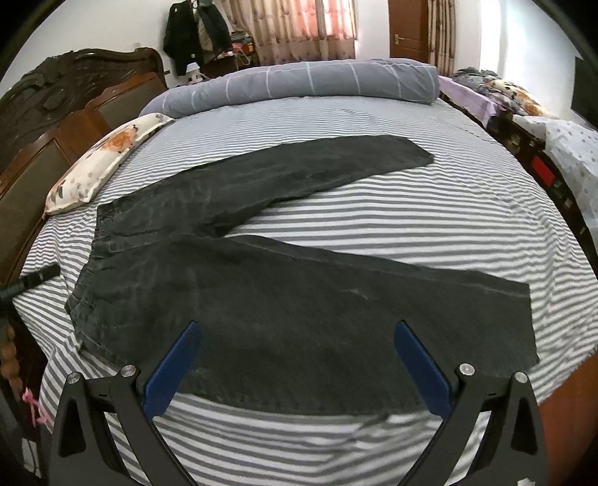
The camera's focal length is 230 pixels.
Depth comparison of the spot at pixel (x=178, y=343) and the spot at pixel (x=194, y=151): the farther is the spot at pixel (x=194, y=151).
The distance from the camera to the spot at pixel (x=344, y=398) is 19.6 centimeters.
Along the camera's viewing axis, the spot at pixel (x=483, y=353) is 18.8 centimeters out.
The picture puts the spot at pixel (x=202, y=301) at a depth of 26.5 centimeters.
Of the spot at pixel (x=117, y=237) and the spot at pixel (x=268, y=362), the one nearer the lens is the spot at pixel (x=268, y=362).
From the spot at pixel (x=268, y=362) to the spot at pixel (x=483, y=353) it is 25.4 centimeters.
